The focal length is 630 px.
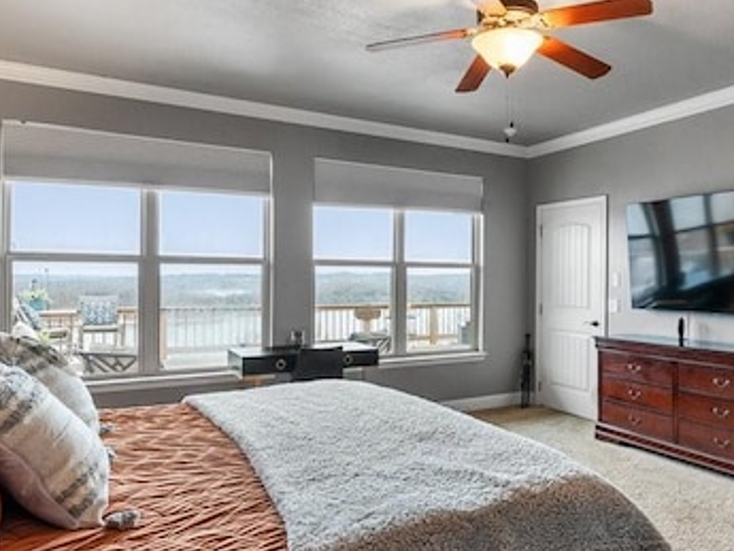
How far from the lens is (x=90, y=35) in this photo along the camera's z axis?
3667 millimetres

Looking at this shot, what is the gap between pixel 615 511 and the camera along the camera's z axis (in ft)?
5.27

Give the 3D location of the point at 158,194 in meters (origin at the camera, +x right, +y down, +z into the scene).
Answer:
(-1.47, -0.58, 4.74)

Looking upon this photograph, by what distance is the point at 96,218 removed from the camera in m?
4.61

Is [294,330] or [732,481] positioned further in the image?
[294,330]

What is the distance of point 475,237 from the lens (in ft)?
19.6

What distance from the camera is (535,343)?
6.03 metres

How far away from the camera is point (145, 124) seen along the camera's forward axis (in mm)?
4618

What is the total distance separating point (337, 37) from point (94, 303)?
2.54 m

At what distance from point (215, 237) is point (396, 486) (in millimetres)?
3576

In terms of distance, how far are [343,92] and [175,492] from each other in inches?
131

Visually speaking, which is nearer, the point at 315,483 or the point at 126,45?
the point at 315,483

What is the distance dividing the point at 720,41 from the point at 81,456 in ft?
11.7

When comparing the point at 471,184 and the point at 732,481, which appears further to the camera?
the point at 471,184

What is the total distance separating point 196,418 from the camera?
265 centimetres

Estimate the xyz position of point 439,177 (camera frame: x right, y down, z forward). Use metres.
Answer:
(0.67, -0.89, 5.70)

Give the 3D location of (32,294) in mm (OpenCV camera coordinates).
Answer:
(-2191, 127, 4489)

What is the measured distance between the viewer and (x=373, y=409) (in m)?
2.46

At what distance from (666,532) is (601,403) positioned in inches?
69.1

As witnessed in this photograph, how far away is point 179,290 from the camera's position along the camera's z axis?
484cm

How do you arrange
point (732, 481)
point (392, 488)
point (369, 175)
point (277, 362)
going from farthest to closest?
1. point (369, 175)
2. point (277, 362)
3. point (732, 481)
4. point (392, 488)

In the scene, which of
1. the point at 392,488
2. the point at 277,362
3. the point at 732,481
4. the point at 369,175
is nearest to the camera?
the point at 392,488

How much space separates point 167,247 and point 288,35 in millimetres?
1959
